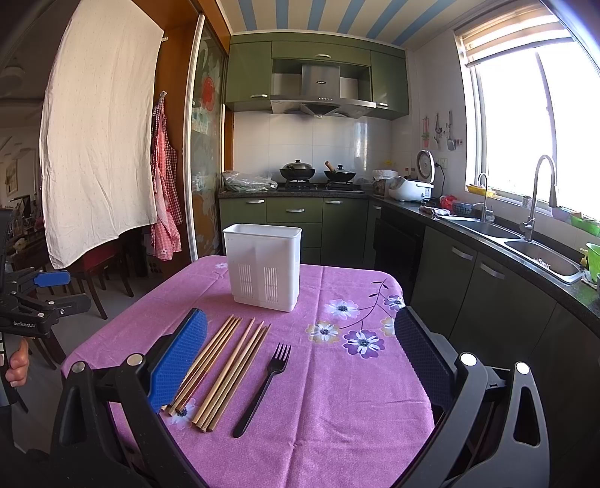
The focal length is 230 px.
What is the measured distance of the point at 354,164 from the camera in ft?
7.578

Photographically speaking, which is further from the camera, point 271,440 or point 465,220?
point 465,220

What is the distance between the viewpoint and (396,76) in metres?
1.643

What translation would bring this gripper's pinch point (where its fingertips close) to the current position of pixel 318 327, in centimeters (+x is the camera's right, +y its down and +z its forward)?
(3.6, 10.8, 27.4)

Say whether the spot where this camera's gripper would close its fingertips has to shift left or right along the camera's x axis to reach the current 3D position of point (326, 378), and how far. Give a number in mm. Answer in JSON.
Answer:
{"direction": "right", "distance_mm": 39}

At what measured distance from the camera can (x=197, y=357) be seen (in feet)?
1.020

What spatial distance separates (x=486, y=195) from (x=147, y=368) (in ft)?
5.359

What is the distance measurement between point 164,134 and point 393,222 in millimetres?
1573

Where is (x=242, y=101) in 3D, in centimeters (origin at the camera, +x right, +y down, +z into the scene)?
(-49.5, -130.3, 172.2)

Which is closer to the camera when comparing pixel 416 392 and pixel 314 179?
pixel 416 392

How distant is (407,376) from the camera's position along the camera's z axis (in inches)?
10.90

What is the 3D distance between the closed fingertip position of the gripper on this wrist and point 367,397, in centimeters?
22.3

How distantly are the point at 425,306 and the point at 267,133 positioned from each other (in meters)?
2.095

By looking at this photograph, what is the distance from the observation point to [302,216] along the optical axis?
1.917 metres

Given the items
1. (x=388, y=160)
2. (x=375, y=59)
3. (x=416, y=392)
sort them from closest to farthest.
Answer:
(x=416, y=392) → (x=375, y=59) → (x=388, y=160)

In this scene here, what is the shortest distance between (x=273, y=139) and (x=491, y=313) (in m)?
2.292

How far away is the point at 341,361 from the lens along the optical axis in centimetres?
32.1

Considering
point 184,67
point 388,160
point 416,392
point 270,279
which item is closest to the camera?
point 416,392

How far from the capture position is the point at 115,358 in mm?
268

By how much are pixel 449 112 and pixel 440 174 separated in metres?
0.541

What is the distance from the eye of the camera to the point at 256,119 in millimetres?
2111

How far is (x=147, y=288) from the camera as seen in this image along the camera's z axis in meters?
1.788

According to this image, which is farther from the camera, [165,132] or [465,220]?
[165,132]

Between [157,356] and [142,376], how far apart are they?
0.011 m

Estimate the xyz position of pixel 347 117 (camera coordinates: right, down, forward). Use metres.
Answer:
(0.528, -1.388, 2.151)

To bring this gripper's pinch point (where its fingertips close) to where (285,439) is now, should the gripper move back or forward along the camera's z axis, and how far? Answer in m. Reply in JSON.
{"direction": "forward", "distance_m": 0.067}

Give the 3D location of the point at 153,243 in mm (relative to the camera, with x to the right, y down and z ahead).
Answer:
(-874, -25, 1210)
